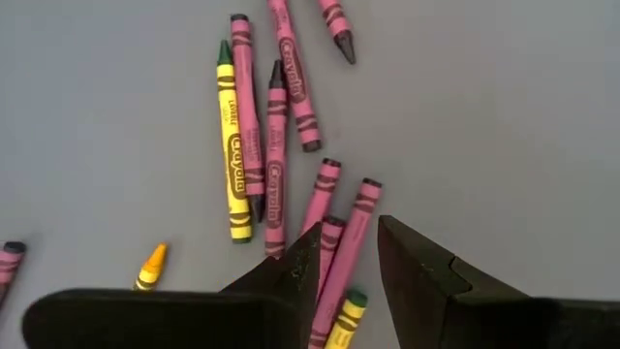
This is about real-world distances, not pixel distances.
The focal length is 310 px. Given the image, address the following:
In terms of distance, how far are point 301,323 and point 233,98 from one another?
103 millimetres

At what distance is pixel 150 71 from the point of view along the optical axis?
0.502 feet

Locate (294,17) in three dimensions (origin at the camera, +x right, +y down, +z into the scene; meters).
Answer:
(-0.008, -0.071, 0.139)

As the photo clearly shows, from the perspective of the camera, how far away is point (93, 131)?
15.9 cm

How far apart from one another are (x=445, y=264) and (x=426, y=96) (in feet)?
0.265

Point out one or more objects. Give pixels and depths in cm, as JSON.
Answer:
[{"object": "purple-pink wax crayon", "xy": [345, 257], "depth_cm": 12.9}]

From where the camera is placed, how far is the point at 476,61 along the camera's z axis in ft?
0.412

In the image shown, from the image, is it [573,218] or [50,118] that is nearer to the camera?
[573,218]

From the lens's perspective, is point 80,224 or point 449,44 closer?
point 449,44

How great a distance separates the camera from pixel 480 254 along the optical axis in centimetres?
12.5

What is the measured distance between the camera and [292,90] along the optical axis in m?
0.132

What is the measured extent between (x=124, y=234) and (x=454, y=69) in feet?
0.561

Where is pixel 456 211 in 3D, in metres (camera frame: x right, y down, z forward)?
(0.058, 0.014, 0.127)

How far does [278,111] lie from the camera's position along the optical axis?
134 millimetres

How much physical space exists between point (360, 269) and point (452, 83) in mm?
86

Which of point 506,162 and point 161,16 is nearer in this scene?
point 506,162

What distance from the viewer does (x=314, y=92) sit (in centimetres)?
13.8

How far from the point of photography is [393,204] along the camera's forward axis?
13.2 cm
